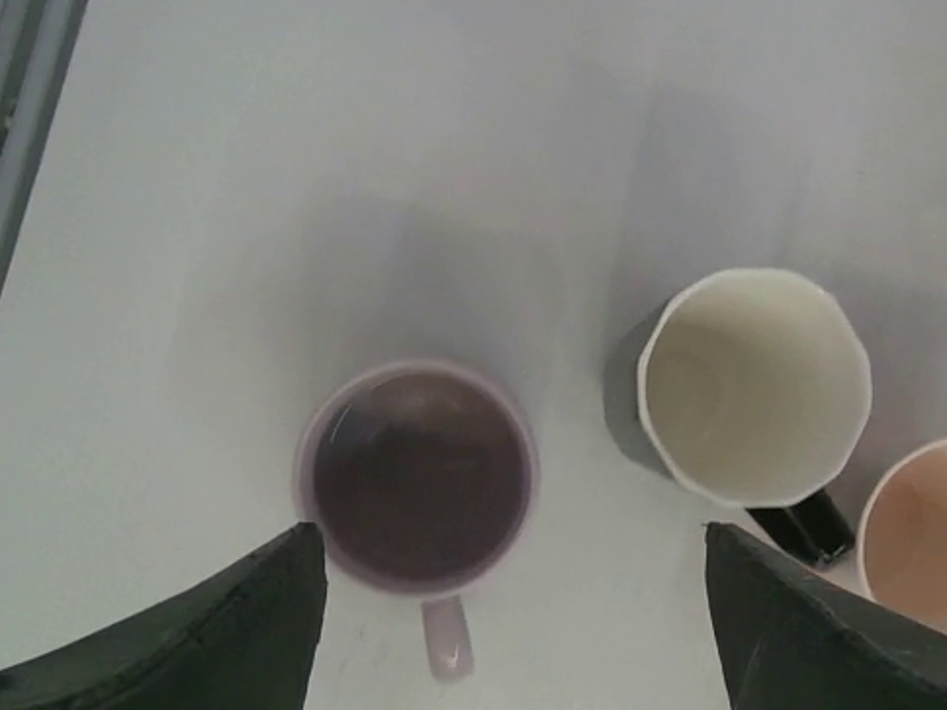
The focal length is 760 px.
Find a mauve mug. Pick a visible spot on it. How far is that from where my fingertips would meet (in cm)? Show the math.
Where the fingertips would meet: at (513, 544), depth ≈ 14.9 cm
Mauve mug: at (417, 472), depth ≈ 35.9 cm
Forward = object depth − fingertip depth = 35.9 − 14.9 = 21.0 cm
Right of the fingertips ≈ -4.8 cm
Down from the fingertips ≈ -0.8 cm
Total distance = √(forward² + right² + down²) = √(21.0² + (-4.8)² + (-0.8)²) = 21.6 cm
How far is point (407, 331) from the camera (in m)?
0.363
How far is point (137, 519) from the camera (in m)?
0.356
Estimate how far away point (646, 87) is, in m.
0.371
